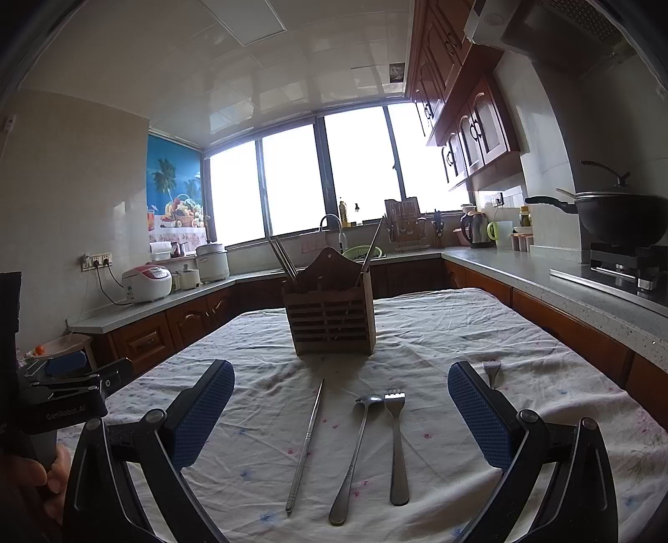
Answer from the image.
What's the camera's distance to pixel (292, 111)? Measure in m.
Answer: 2.07 m
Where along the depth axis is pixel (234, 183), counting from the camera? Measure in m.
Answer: 2.43 m
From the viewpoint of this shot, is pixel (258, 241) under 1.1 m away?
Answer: No
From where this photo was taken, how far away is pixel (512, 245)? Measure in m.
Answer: 1.21 m
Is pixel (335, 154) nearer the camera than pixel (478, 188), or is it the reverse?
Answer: Pixel (478, 188)
